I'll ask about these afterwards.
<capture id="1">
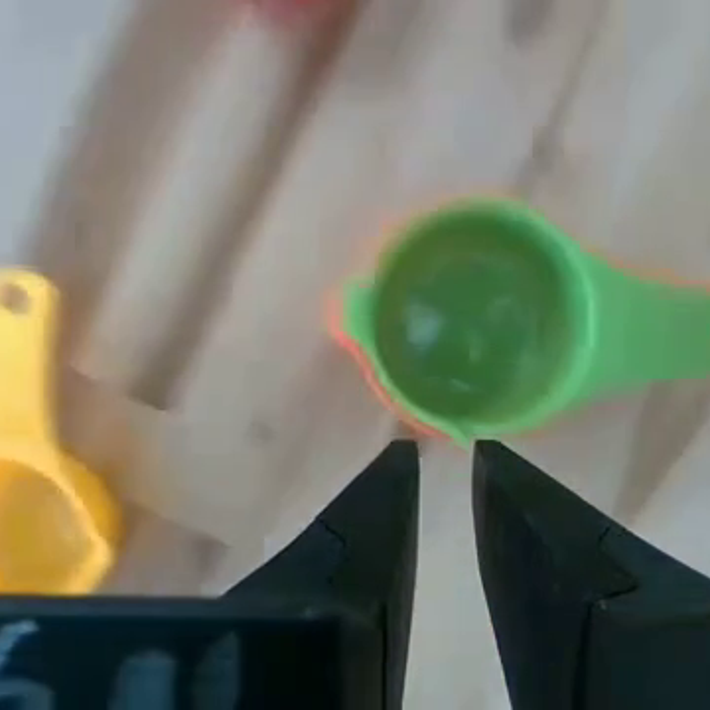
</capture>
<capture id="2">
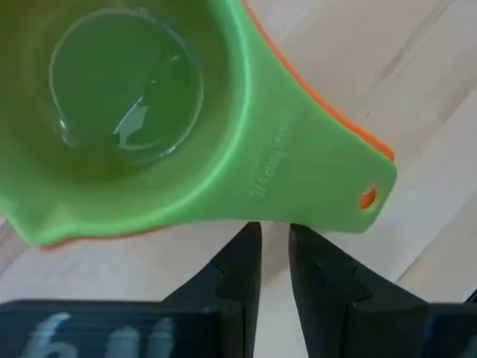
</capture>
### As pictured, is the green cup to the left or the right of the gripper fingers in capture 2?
left

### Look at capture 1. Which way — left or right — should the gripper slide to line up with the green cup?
right

